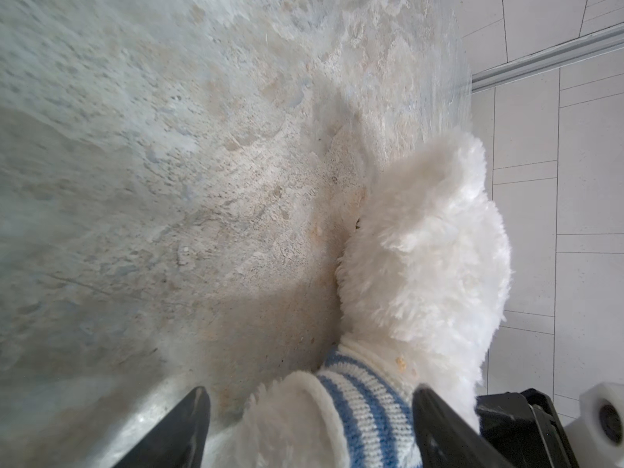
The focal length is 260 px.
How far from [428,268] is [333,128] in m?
0.112

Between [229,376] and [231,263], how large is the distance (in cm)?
5.1

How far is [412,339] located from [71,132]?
166 mm

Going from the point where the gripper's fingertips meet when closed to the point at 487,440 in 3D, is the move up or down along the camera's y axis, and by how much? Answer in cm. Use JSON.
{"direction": "down", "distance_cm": 10.9}

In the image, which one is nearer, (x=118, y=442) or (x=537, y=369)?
(x=118, y=442)

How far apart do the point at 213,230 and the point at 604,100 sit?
2.792ft

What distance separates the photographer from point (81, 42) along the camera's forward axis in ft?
0.280

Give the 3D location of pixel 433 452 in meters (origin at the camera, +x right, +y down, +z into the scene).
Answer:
(0.037, 0.061, 0.075)

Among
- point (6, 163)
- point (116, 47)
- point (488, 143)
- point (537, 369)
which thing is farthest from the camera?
point (488, 143)

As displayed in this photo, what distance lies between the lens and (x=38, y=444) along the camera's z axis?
0.072 m

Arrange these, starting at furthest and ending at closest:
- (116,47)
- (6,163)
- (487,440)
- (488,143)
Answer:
(488,143)
(487,440)
(116,47)
(6,163)

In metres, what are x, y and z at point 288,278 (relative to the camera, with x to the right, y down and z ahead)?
(-0.014, 0.025, 0.154)

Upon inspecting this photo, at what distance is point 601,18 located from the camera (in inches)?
21.61

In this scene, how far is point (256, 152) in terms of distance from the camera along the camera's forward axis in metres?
0.138

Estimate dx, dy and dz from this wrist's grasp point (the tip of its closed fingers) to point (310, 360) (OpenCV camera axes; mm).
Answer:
(0, 23, 79)

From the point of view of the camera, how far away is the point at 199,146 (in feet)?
0.375

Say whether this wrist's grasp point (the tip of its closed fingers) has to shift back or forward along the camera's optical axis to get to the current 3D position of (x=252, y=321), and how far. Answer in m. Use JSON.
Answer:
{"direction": "forward", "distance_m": 0.043}

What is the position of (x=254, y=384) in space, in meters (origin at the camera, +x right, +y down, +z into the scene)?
(-0.030, 0.074, 0.134)

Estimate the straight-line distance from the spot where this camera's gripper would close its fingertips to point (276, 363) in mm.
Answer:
60

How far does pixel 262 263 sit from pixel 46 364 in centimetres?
8.6

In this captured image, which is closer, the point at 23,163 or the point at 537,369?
the point at 23,163

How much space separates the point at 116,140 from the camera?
0.300 ft

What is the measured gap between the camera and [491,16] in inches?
21.75

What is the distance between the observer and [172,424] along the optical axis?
0.071m

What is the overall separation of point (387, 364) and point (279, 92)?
0.150 meters

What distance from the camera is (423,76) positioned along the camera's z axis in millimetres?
366
